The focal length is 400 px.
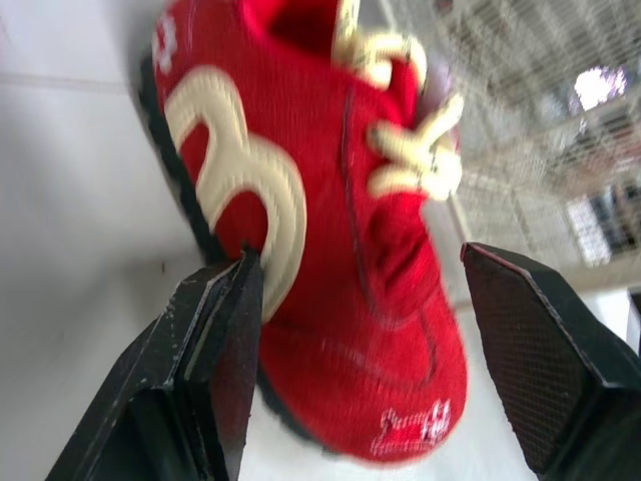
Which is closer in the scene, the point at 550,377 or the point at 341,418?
the point at 550,377

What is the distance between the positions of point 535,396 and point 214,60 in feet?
0.373

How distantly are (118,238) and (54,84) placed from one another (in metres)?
0.047

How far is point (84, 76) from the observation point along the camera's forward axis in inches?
4.51

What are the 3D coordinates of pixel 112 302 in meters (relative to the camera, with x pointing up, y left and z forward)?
(-0.016, 0.052, 0.097)

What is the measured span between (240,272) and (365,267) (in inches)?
1.32

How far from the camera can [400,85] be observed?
10.9 centimetres

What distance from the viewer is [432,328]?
116 millimetres

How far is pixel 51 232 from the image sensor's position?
0.309 ft

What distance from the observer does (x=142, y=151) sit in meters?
0.116

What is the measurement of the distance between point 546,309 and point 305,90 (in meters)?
0.076

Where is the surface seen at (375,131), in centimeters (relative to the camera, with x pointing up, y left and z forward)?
(2.7, -1.3, 10.4)

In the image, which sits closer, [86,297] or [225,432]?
[225,432]

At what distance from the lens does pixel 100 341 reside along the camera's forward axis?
9.1cm

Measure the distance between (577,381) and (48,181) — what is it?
0.121 metres

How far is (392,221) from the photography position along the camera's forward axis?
0.350 ft

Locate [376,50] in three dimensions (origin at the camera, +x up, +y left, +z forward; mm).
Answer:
(51, -14, 109)

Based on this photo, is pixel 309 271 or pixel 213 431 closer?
pixel 213 431

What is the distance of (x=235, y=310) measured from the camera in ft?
0.234

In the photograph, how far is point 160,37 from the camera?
12.3 cm

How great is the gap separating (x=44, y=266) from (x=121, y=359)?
0.150 feet
